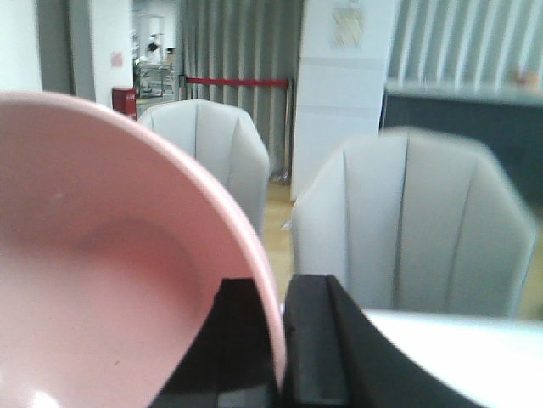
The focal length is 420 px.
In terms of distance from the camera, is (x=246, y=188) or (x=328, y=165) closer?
(x=328, y=165)

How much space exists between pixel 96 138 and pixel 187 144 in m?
1.338

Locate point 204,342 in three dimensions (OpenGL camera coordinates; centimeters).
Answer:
(-1.3, -3.0, -8.6)

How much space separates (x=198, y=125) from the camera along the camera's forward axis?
4.718 ft

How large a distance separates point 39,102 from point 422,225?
926mm

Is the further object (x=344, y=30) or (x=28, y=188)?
(x=344, y=30)

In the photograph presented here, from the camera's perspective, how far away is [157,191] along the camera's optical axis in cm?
13.6

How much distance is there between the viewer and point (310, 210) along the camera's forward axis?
90.7 centimetres

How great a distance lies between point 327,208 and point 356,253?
0.443 ft

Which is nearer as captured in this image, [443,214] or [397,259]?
[443,214]

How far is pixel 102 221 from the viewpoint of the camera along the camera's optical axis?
0.153 m

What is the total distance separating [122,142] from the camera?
12.2cm

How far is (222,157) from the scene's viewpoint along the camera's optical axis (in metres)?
1.415

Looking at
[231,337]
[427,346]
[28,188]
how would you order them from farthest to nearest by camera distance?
[427,346]
[28,188]
[231,337]

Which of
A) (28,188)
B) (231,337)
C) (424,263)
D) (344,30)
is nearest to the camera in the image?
(231,337)

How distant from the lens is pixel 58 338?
153 millimetres

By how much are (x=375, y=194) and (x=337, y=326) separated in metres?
0.898

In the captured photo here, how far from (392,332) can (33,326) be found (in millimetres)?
434

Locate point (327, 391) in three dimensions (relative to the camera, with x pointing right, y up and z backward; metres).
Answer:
(0.010, -0.036, -0.076)

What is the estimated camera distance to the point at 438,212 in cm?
92.0

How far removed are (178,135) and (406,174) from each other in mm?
789

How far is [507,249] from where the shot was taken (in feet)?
2.664

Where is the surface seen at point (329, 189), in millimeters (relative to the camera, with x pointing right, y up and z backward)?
(135, 11, -934)
